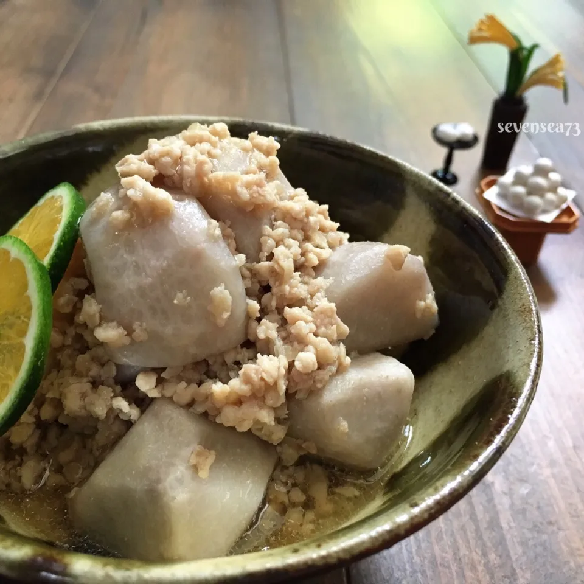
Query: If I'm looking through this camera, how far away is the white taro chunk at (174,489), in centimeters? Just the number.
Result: 20.8
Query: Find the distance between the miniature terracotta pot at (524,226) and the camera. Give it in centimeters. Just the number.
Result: 30.0
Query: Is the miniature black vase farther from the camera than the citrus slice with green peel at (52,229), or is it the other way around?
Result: miniature black vase
